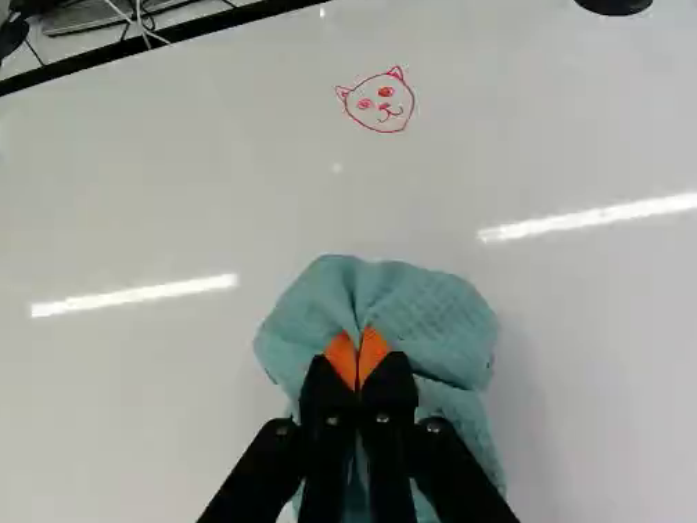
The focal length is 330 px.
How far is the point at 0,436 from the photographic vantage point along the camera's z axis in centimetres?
28.8

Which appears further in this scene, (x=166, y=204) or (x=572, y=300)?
(x=166, y=204)

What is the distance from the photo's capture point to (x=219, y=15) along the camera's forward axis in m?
0.47

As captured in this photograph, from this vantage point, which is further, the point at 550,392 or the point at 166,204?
the point at 166,204

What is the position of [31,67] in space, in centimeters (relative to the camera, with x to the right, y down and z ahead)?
(-45.9, -28.1, 49.5)

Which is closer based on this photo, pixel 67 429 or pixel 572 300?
pixel 572 300

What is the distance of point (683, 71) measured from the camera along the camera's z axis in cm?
32.6

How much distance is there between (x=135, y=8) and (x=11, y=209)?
12.29 inches

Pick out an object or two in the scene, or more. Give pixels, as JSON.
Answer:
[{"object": "green towel", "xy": [446, 323]}]

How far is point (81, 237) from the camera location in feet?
1.20

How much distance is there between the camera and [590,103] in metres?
0.33

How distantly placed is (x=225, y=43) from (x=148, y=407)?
0.44 m

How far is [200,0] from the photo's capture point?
0.48 meters

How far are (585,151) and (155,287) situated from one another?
0.43 m

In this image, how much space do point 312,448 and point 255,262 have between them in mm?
228

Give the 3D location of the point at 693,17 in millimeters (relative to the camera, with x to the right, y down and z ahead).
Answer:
(371, -263, 351)

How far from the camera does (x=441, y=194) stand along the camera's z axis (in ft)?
1.03

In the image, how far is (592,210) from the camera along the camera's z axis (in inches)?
11.26
